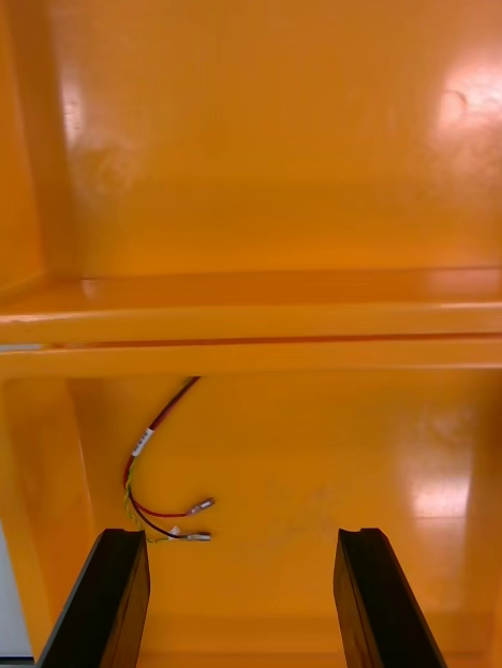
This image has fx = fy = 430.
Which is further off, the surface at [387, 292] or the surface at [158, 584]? the surface at [158, 584]
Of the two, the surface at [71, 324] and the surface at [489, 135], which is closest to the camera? the surface at [71, 324]
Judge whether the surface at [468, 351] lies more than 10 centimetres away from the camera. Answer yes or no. yes
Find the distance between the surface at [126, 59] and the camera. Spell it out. twenty-two centimetres
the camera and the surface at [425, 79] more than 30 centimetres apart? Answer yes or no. no
